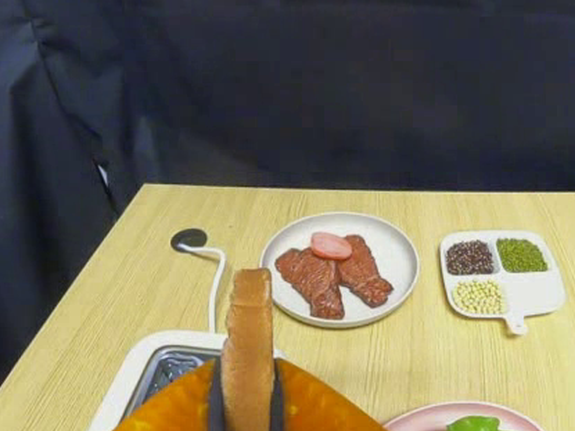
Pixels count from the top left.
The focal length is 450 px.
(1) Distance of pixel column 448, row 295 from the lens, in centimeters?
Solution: 51.1 centimeters.
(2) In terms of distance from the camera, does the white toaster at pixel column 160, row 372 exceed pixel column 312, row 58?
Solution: No.
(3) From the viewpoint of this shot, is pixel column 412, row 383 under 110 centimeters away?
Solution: Yes.
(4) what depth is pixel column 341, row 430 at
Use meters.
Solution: It's roughly 0.105 meters from the lens.
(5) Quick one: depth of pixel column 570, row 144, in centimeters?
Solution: Pixel column 570, row 144 sits about 68.6 centimeters away.
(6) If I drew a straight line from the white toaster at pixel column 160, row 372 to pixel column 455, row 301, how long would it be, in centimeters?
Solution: I get 35.3 centimeters.
